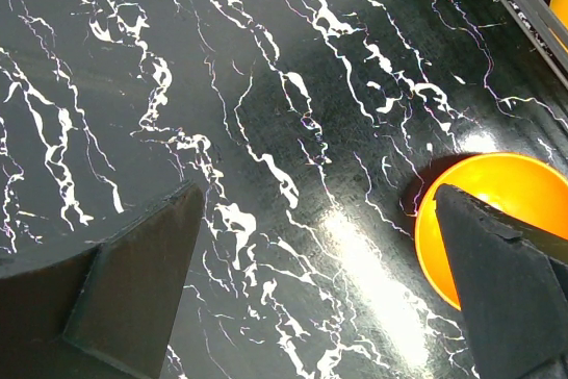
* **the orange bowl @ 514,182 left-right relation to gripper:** Right.
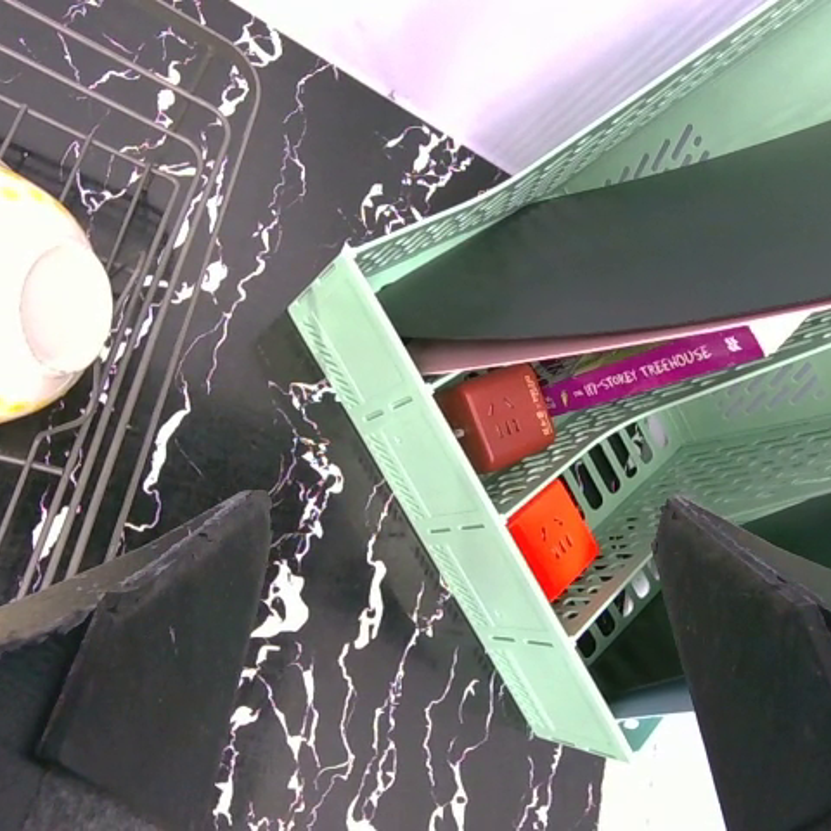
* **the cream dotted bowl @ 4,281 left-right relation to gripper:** Left.
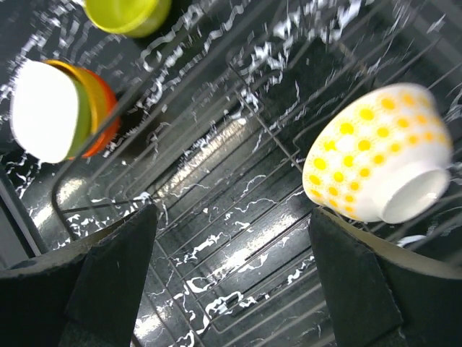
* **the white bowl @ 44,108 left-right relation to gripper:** Left.
